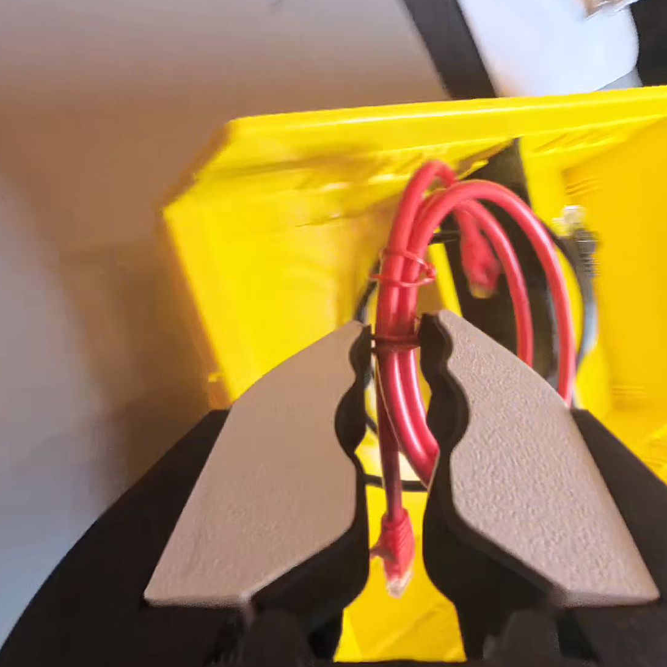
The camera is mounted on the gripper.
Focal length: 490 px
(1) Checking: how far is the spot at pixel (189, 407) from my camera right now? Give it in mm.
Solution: 231 millimetres.
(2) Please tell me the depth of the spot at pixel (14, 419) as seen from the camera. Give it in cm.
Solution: 20.6 centimetres.
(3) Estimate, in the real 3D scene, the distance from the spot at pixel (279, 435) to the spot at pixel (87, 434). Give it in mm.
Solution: 155 millimetres.
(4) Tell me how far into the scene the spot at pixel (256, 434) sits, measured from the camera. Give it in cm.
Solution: 9.1 centimetres.
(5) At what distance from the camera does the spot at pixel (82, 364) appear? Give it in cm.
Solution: 21.6 centimetres.
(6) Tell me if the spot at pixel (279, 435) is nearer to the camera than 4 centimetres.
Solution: No.
